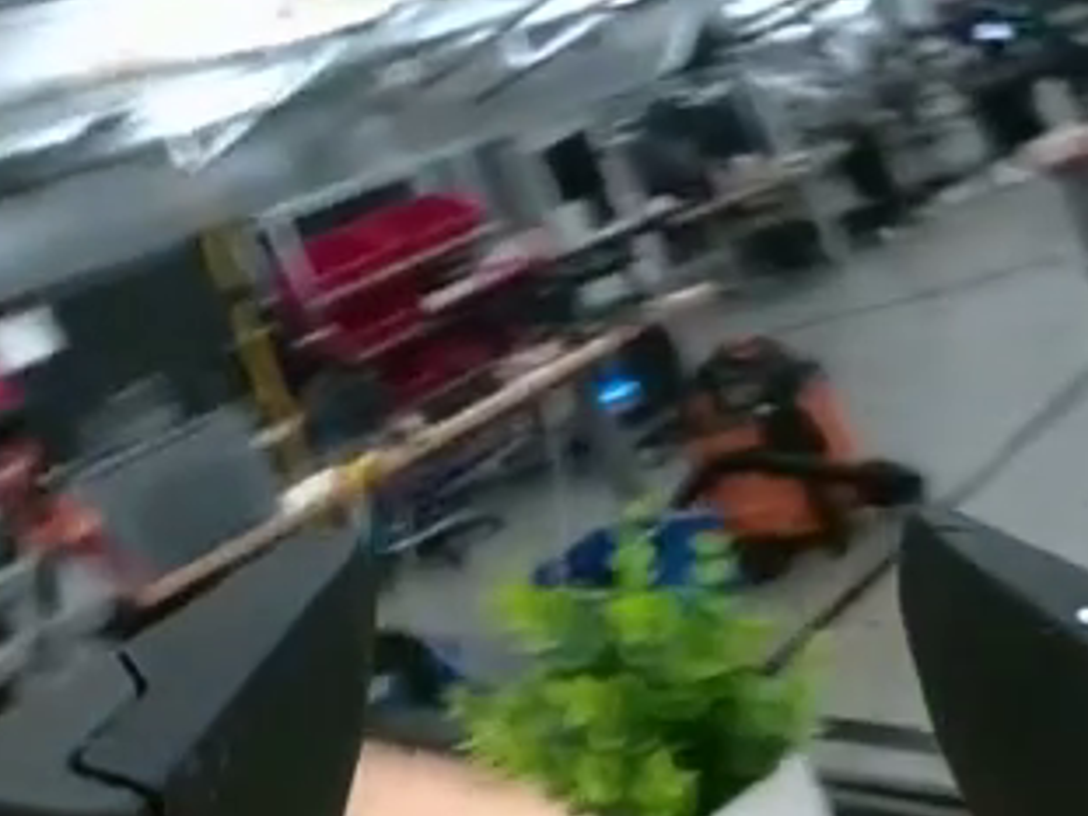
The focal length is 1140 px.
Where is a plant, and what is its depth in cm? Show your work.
Position in the image: (648, 719)
Edges: (497, 772), (755, 617)
Size in pixels = √((755 - 497)² + (772 - 617)²) = 301 px
Actual size ≈ 10.9 cm
Depth = focal length · actual size / size in pixels = 1140 · 10.9 / 301 = 41.3 cm
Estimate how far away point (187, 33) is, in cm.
409.4
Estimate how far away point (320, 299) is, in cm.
381.9
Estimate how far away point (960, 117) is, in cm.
436.3
